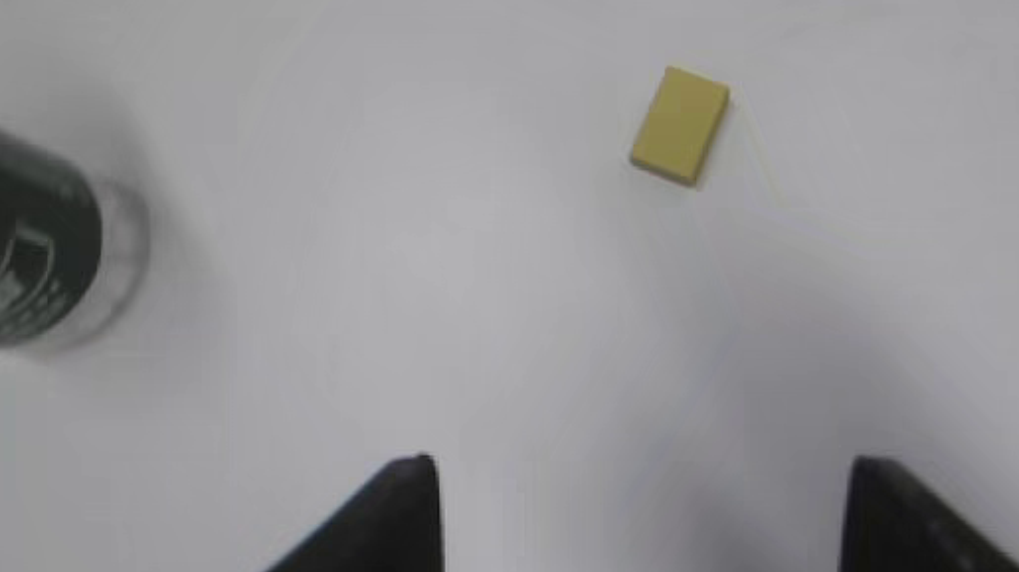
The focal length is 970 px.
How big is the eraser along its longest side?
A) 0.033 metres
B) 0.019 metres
A

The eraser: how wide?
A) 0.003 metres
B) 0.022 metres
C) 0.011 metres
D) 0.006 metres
B

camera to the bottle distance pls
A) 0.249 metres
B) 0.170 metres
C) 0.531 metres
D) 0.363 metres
A

